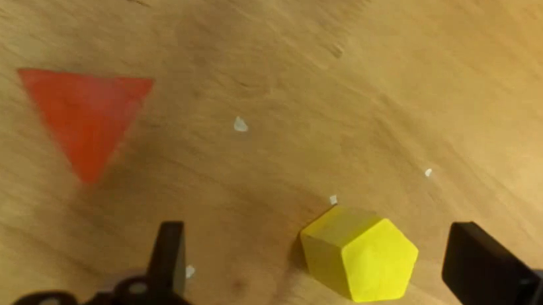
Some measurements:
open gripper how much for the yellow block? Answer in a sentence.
I'd put it at 2.1 inches.
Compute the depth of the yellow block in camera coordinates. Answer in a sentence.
It's 8.4 inches away.
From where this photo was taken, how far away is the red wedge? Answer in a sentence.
The depth is 8.2 inches.
